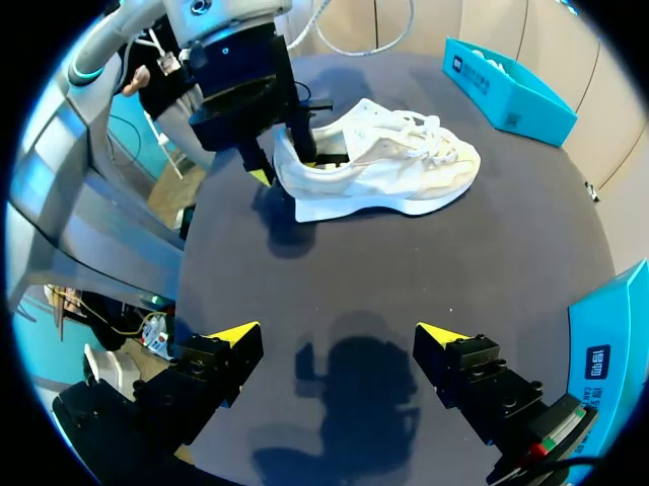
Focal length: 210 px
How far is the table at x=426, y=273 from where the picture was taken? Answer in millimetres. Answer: Approximately 244 millimetres
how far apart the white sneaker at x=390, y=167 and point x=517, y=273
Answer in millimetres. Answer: Approximately 235 millimetres
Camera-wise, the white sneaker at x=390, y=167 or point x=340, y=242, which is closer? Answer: The white sneaker at x=390, y=167
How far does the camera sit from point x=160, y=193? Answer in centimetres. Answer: Approximately 151.7 centimetres
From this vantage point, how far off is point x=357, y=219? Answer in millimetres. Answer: Approximately 282 millimetres
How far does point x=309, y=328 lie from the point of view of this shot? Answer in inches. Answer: Approximately 9.3 inches
